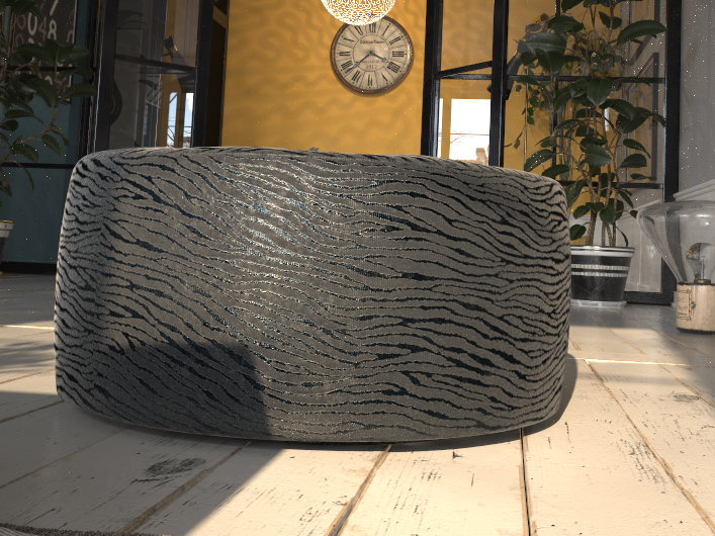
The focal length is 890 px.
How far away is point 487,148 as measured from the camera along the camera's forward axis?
4.54m

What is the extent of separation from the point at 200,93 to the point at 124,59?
0.48 m

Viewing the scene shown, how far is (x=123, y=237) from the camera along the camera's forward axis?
3.45 ft

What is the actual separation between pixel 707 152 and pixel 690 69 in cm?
64

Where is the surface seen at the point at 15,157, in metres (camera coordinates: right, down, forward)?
(-2.03, -0.66, 5.36)

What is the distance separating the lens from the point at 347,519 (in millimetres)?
801

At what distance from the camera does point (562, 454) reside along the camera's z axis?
1.06 m

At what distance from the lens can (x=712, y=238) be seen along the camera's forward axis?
2767 millimetres

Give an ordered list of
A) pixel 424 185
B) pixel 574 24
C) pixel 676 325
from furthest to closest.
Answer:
pixel 574 24, pixel 676 325, pixel 424 185

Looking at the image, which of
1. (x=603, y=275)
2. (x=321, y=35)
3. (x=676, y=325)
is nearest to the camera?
(x=676, y=325)

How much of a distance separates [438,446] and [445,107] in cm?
389

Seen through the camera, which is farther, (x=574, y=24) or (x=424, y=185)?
(x=574, y=24)

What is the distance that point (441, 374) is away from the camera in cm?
102

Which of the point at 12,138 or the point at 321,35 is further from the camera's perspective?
the point at 321,35

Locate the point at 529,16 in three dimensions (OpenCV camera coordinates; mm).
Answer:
(959, -1399, 4849)

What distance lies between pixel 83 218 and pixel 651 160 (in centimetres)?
415

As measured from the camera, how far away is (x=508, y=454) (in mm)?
1073

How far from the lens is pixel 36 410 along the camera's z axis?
1.22 meters

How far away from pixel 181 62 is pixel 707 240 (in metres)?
3.29

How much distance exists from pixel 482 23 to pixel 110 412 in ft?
12.8

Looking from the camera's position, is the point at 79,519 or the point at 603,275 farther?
the point at 603,275

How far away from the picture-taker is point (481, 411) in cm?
106

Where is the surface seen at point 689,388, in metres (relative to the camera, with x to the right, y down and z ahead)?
(0.61, 0.22, 1.67)
